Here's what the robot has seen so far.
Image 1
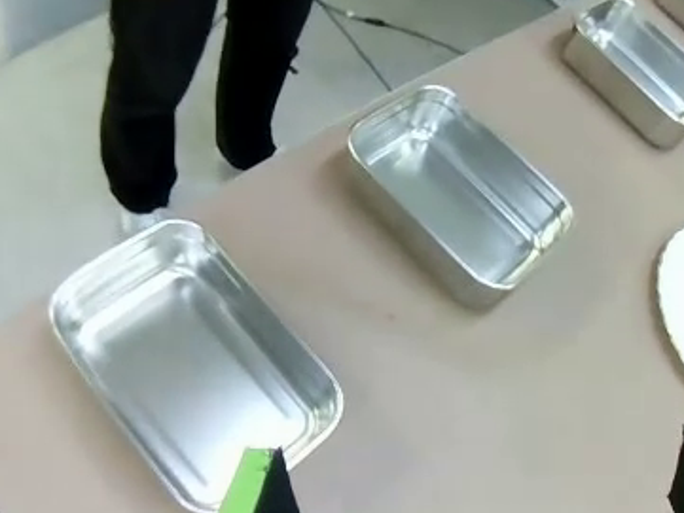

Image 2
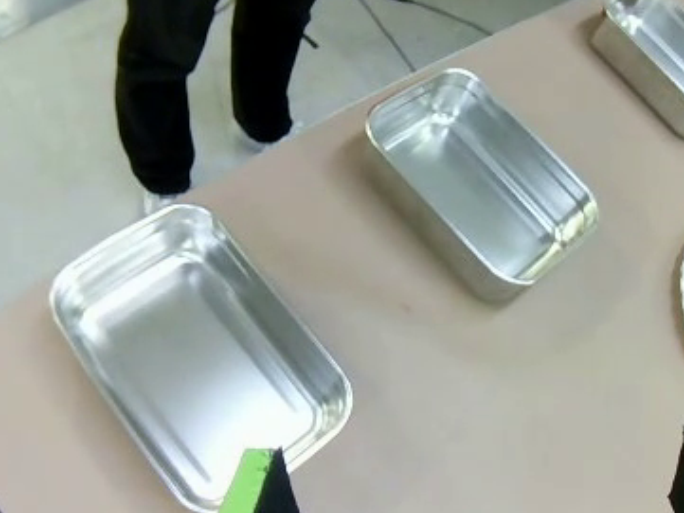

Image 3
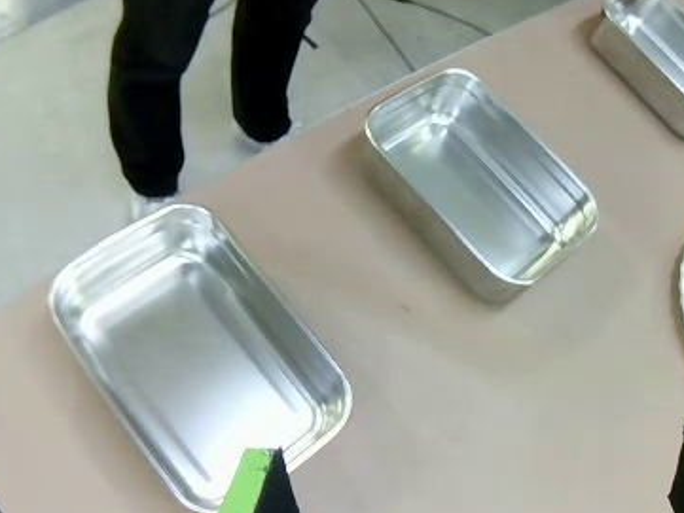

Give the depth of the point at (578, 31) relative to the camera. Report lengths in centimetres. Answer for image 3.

71.8cm

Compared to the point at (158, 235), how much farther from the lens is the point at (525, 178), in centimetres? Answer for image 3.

11.3cm

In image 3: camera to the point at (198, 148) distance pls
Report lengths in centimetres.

155.1cm

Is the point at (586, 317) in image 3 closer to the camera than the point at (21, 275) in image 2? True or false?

True

